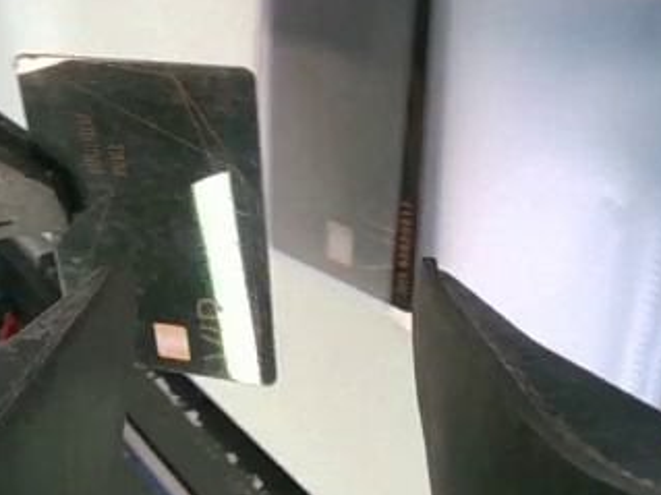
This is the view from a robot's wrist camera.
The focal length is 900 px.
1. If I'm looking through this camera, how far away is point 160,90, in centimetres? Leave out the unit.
18.0
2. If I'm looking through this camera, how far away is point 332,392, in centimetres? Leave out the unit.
28.7
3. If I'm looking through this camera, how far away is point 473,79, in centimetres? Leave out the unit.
18.3
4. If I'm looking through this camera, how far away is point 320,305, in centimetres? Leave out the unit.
28.0
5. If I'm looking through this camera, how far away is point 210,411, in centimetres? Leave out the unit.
36.9
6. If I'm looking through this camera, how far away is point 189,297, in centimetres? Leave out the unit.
20.8
